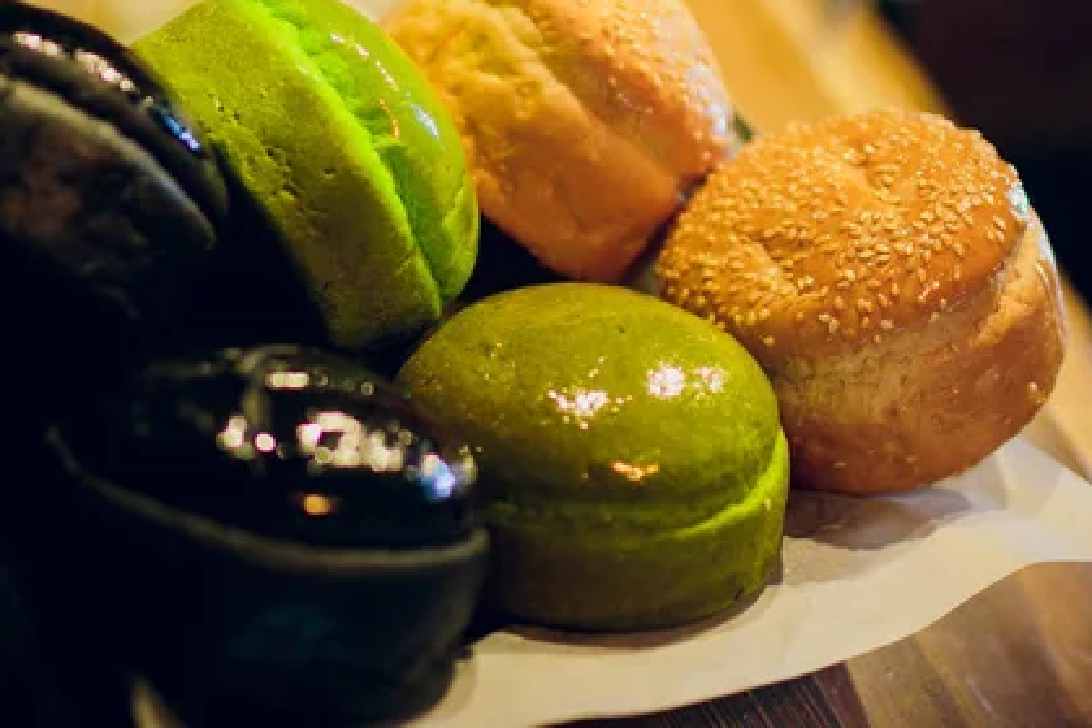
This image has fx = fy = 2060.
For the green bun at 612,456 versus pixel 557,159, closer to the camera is the green bun at 612,456.
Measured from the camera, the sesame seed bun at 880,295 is 50 cm away.
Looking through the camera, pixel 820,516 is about 51 cm away.
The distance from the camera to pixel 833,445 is 51 cm.
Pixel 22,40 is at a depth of 43 cm.
